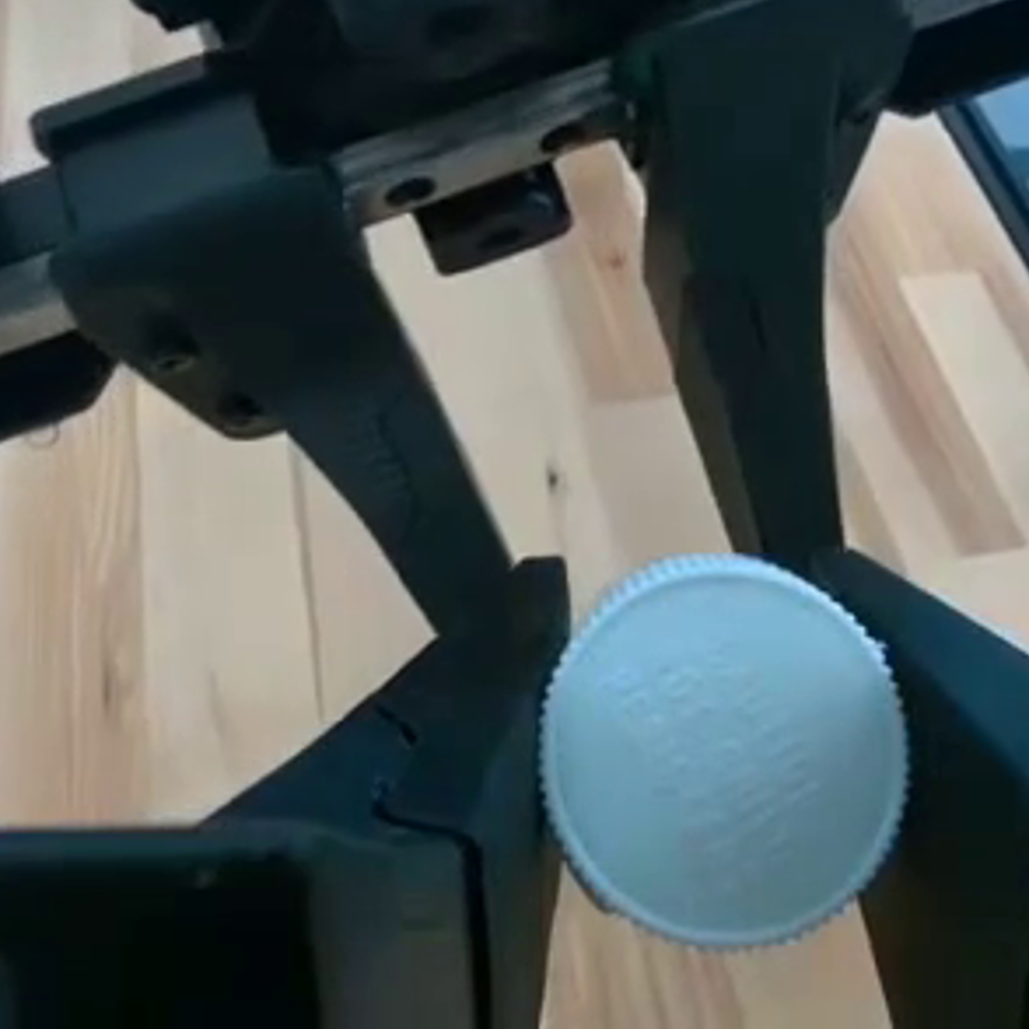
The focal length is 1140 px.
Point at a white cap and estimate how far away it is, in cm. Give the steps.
Pixel: (722, 743)
Opposite edges: (726, 554), (726, 946)
Size in pixels = 946 - 554 = 392 px
True size ~ 2.6 cm
Depth = focal length * true size / size in pixels = 1140 * 2.6 / 392 = 7.6 cm
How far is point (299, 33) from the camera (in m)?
0.120
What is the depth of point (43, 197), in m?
0.133
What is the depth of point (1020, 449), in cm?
38.0
